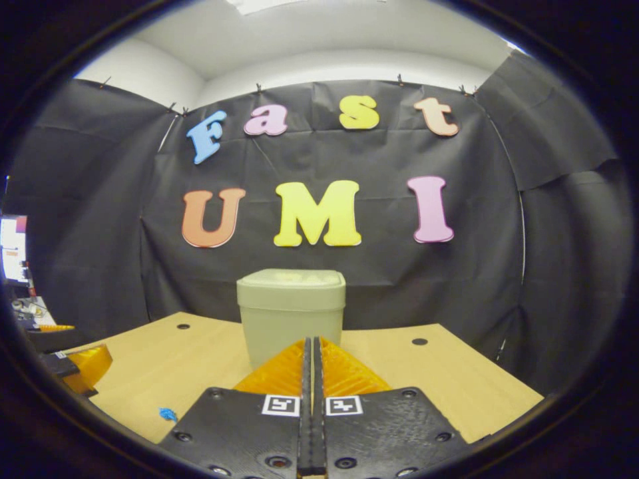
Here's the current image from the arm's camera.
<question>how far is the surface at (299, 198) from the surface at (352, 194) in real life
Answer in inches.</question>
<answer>Roughly 8.5 in</answer>
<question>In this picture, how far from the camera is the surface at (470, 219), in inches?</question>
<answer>Roughly 27.6 in</answer>
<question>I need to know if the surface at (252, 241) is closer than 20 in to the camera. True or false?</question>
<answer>False</answer>
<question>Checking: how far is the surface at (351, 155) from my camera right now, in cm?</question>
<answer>Roughly 85.4 cm</answer>
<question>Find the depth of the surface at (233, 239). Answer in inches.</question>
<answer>Roughly 33.9 in</answer>
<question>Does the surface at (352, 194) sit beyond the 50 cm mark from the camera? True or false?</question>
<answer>True</answer>
